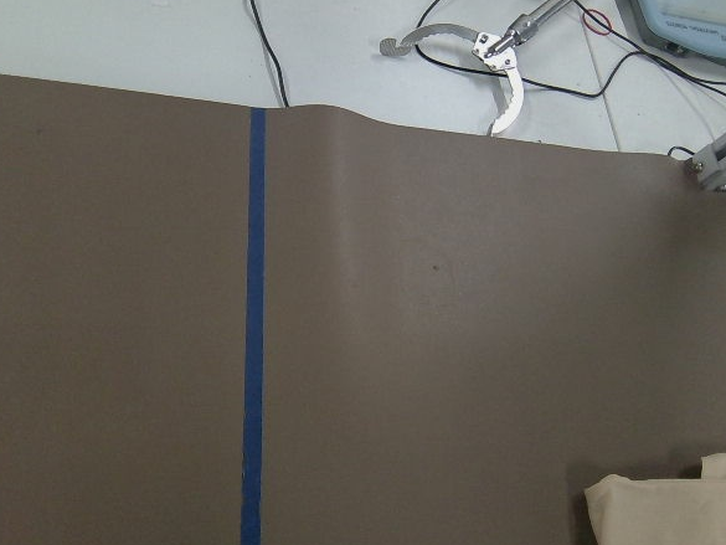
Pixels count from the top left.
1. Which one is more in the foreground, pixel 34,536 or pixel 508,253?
Pixel 34,536.
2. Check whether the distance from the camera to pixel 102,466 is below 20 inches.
Yes.
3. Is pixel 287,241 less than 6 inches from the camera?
No.
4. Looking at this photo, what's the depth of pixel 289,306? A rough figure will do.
14 inches.
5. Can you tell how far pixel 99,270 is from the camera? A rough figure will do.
13 inches.
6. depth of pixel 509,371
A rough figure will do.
15 inches.
